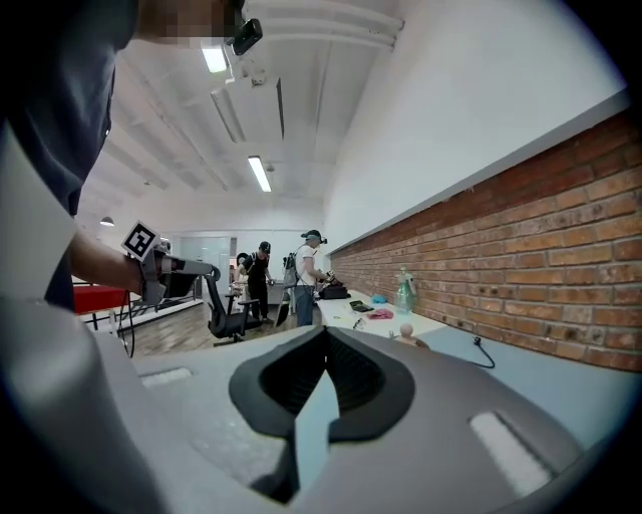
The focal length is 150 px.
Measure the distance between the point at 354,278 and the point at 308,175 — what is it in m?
2.328

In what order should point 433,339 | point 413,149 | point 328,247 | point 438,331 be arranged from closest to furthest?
1. point 433,339
2. point 438,331
3. point 413,149
4. point 328,247

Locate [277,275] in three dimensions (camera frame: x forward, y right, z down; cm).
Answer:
(366.0, -114.0, 47.5)

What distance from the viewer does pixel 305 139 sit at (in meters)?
2.030

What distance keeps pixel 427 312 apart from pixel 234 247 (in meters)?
4.441

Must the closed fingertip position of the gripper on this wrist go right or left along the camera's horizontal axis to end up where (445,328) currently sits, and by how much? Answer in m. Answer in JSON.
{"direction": "right", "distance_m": 0.612}

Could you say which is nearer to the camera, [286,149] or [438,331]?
[438,331]

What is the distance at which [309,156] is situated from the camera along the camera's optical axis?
2.427 m

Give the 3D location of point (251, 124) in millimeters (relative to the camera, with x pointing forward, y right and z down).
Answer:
(1318, -820, -1493)

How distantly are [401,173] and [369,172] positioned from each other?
50.4cm

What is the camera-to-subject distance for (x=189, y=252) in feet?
12.333

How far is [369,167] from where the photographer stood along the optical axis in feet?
4.044

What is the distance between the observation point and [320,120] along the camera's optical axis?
1.645 meters

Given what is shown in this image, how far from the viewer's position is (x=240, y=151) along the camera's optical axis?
2.281 meters

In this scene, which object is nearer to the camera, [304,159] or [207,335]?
[207,335]

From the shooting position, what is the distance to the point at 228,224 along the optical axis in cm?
361.9

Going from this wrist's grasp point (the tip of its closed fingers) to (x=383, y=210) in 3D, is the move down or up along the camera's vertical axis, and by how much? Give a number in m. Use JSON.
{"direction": "up", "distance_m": 0.395}

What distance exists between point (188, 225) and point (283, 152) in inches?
139.89

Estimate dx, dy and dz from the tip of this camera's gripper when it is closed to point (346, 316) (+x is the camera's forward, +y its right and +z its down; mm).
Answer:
(829, 155, 335)

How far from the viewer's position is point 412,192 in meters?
0.735

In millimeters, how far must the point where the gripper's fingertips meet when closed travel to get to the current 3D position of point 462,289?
797

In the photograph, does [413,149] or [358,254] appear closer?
[413,149]

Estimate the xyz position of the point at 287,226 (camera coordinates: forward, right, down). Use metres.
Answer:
(3.755, -0.912, -0.759)

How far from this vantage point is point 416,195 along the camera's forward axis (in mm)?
706

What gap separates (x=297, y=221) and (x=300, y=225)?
0.434 feet

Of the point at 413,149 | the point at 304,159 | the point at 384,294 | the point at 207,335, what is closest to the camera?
the point at 413,149

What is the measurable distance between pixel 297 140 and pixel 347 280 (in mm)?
2378
